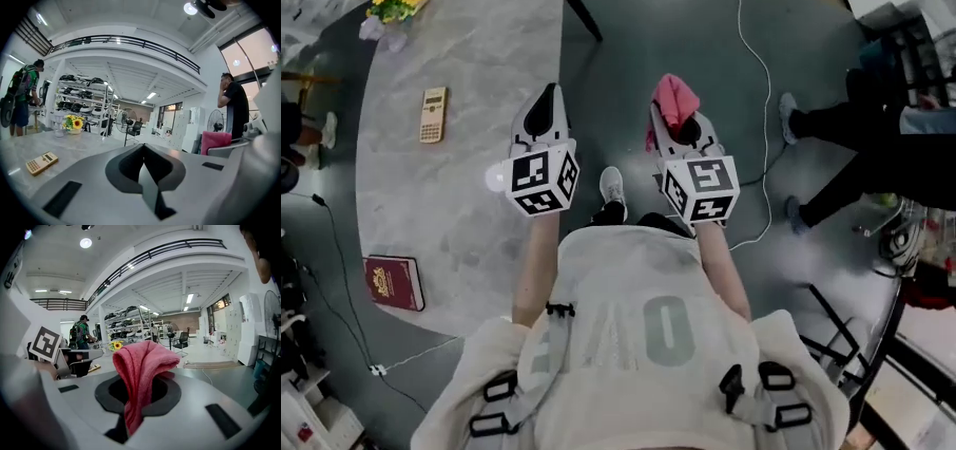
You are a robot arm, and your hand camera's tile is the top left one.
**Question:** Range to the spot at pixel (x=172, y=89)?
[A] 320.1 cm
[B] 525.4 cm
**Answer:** A

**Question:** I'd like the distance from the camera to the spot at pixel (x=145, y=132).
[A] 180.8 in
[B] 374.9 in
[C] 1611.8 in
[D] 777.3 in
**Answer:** A

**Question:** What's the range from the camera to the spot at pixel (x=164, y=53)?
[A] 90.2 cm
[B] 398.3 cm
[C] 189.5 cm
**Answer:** C

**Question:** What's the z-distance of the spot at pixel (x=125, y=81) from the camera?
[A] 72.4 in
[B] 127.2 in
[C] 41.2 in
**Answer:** B

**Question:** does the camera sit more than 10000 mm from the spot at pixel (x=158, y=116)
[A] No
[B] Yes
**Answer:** A

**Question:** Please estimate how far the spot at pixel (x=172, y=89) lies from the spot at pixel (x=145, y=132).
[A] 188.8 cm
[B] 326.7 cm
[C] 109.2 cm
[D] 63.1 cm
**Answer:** B

